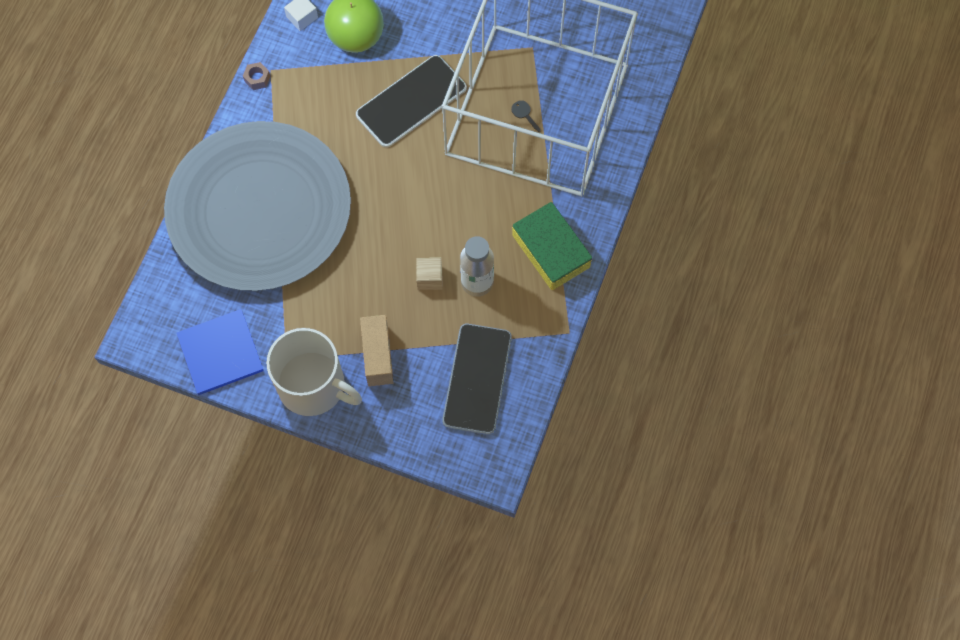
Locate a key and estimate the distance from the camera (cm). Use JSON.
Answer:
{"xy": [524, 112], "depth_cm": 191.6}

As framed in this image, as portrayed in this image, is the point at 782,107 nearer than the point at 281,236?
No

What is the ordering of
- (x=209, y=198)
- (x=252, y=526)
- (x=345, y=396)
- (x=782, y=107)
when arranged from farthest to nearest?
(x=782, y=107)
(x=252, y=526)
(x=209, y=198)
(x=345, y=396)

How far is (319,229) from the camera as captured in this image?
6.063 feet

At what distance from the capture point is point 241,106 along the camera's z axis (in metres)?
1.924

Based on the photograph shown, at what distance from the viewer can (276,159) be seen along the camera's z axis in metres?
1.888

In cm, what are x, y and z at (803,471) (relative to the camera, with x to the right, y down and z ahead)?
(56.3, 26.4, 240.4)

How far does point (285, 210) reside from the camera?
6.115 feet

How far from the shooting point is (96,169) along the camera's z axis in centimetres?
260.6

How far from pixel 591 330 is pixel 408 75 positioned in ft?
2.409

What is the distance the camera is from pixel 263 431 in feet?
7.973

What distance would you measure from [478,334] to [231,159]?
422mm

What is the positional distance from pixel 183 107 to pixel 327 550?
2.981ft

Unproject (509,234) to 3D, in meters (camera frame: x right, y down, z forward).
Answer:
(0.040, -0.115, 1.856)

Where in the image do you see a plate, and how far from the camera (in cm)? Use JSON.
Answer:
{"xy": [257, 205], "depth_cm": 186.6}

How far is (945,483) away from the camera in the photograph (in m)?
2.396

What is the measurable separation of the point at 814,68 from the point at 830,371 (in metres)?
0.618

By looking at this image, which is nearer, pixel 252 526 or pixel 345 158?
pixel 345 158

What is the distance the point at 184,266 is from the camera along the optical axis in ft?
6.040
